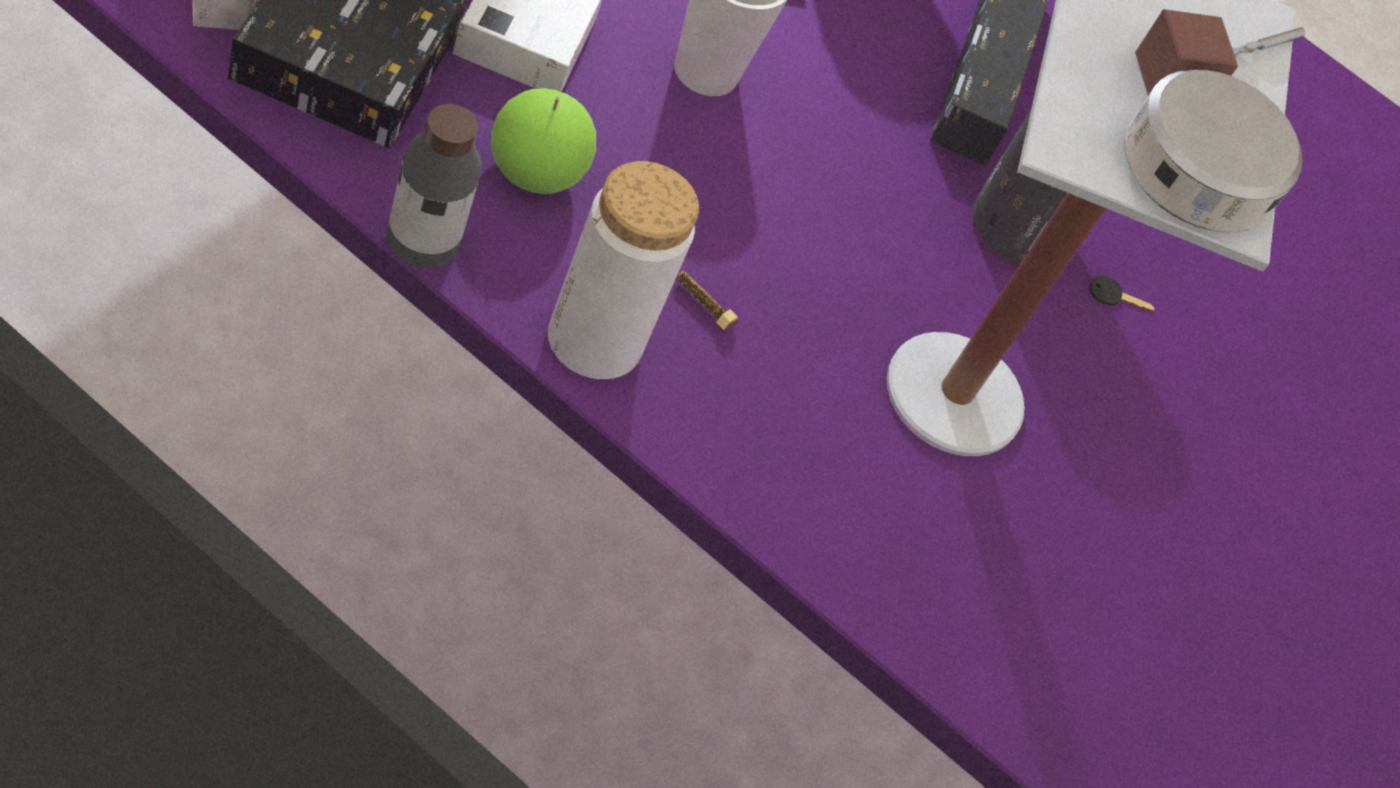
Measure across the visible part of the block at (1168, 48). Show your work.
True size ~ 4.7 cm
Edges: (1137, 56), (1227, 35)
Size in the image = sqrt((1227 - 1137)**2 + (56 - 35)**2) = 92 px
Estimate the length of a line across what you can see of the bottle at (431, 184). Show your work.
True size ~ 4.6 cm
Edges: (399, 176), (473, 195)
Size in the image = sqrt((473 - 399)**2 + (195 - 176)**2) = 76 px
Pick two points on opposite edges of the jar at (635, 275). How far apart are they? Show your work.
True size ~ 5.9 cm
Edges: (576, 250), (669, 290)
Size in the image = sqrt((669 - 576)**2 + (290 - 250)**2) = 101 px
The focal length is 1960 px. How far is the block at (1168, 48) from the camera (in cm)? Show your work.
Distance from the camera = focal length * true size / size in the image = 1960 * 4.7 / 92 = 100.1 cm
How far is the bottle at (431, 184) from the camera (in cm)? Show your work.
Distance from the camera = focal length * true size / size in the image = 1960 * 4.6 / 76 = 118.6 cm
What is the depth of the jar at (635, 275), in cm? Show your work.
Distance from the camera = focal length * true size / size in the image = 1960 * 5.9 / 101 = 114.5 cm
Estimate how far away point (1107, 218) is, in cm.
142.3
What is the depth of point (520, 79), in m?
1.335
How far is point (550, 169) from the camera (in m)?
1.246
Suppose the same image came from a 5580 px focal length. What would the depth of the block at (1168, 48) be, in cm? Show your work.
Distance from the camera = focal length * true size / size in the image = 5580 * 4.7 / 92 = 285.1 cm
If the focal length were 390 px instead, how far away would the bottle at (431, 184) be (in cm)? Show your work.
Distance from the camera = focal length * true size / size in the image = 390 * 4.6 / 76 = 23.6 cm
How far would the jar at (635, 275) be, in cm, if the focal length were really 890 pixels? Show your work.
Distance from the camera = focal length * true size / size in the image = 890 * 5.9 / 101 = 52.0 cm
